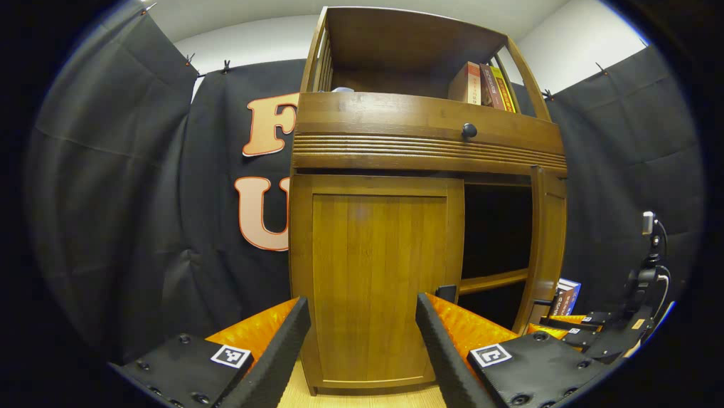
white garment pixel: not in this picture
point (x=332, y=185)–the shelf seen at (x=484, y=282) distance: 35.6 centimetres
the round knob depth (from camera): 32.0 centimetres
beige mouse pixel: not visible
